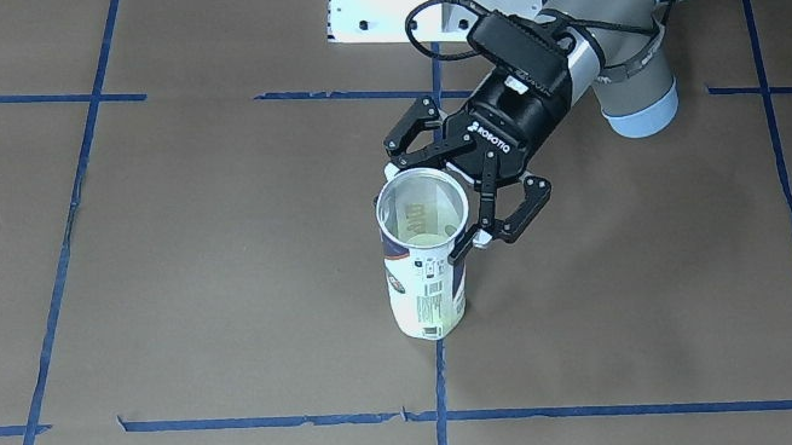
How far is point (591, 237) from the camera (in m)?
0.924
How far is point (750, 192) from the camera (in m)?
0.963
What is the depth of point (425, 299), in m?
0.775
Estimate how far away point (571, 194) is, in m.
0.948
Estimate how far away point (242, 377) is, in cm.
84.3
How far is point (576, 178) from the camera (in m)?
0.962
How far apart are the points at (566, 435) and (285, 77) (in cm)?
54.1
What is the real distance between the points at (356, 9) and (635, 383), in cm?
57.0
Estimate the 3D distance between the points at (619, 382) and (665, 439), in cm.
7.3
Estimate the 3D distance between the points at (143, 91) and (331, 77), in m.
0.218
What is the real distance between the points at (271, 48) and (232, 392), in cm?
43.7
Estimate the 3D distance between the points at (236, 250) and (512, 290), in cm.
30.0
